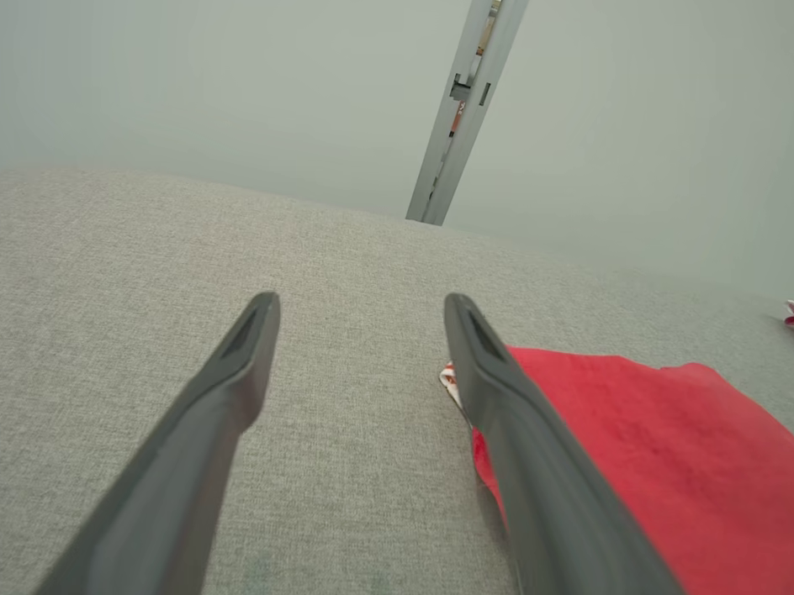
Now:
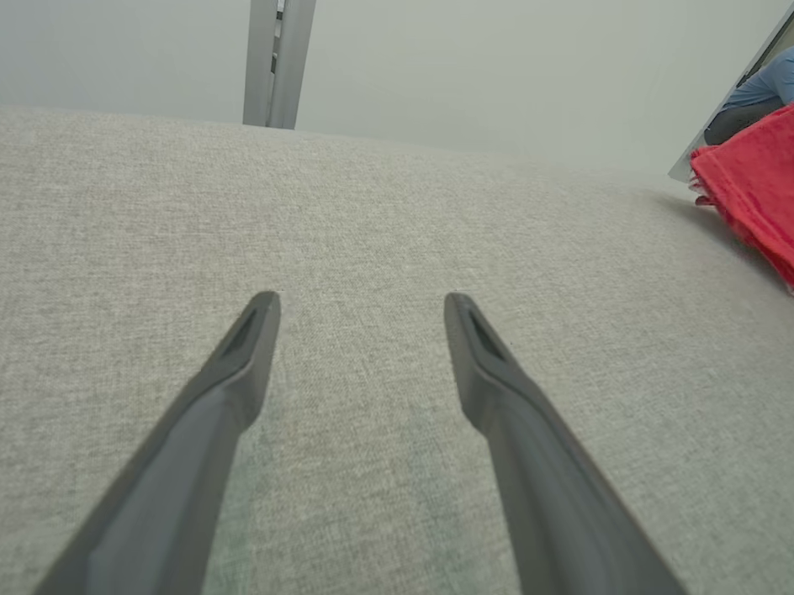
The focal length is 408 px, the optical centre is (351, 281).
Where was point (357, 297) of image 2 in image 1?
[504, 328]
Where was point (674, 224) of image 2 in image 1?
[751, 333]
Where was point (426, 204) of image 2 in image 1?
[547, 288]
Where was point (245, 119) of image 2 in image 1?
[407, 211]
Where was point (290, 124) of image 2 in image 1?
[440, 218]
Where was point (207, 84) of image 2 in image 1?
[387, 186]
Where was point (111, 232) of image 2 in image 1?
[384, 276]
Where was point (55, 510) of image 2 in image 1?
[389, 372]
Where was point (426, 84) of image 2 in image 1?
[555, 198]
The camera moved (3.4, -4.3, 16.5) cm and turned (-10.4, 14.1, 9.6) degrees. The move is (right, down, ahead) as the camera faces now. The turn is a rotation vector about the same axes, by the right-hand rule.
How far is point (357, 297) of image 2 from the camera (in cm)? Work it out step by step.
Match in image 1: (504, 328)
Lens distortion: small
Corrected for the turn = (504, 328) rotated by (10.4, -14.1, -9.6) degrees = (397, 237)
Parallax in y = 237 - 297 = -60 px
Pixels from centre = 237 - 281 = -44 px
Depth = (focal length × move down - pixels from centre × move ahead) / parallax = (408 × (-4.3) - (-44) × 16.5) / (-60) = (-1754.4 - (-726)) / (-60) = -1028.4 / (-60) = 17.1 cm
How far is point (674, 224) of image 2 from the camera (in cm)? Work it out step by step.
Match in image 1: (751, 333)
Lens distortion: too large to triangulate
Estimated depth ≈ 33.6 cm
